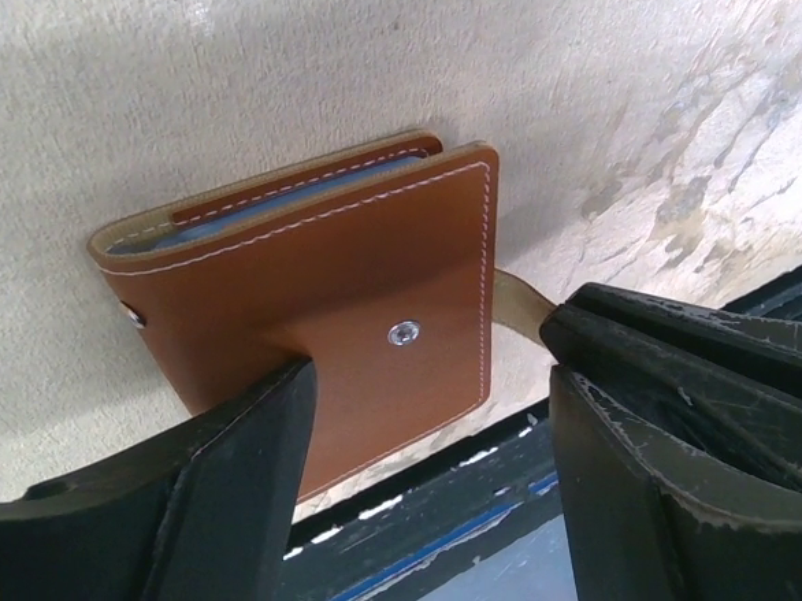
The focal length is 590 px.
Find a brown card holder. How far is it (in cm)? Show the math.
Pixel: (344, 279)
Opposite edges: (165, 373), (491, 270)
Size in pixels = sqrt((491 - 165)^2 + (373 - 270)^2) = 342 px
Real size ≈ 8.0 cm
Depth = focal length * real size / size in pixels = 590 * 8.0 / 342 = 13.8 cm
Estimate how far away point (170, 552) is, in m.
0.072
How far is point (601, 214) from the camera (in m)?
0.191
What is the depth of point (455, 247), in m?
0.142
